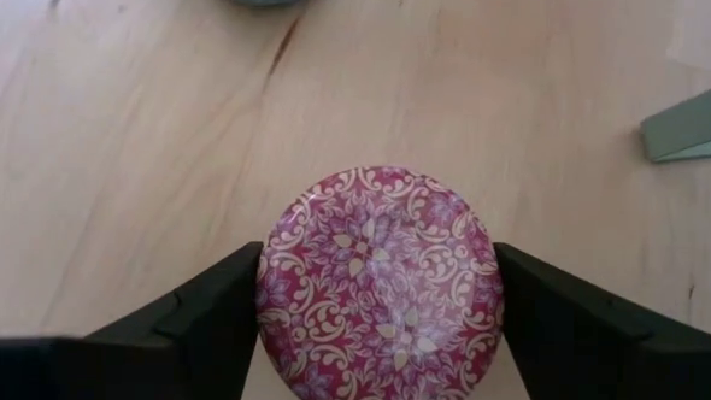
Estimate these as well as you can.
### Is the gap between the camera and the spot at (x=464, y=382) smaller than 20 cm? Reply YES or NO.
YES

### I need to know: is the spot at (x=671, y=213) over 8 cm from the camera? Reply YES or NO.
YES

### Give the depth of the spot at (x=201, y=183) relative to the camera.
The depth is 13.4 cm.

### How far does the spot at (x=333, y=77) sit from the spot at (x=560, y=140)?
It comes to 8.7 cm.

### How far is the spot at (x=129, y=86) from where the picture was taken?
The camera is 13.9 cm from the spot at (x=129, y=86).

### What depth would a depth sensor at the camera report for the spot at (x=560, y=140)?
Roughly 14.6 cm.

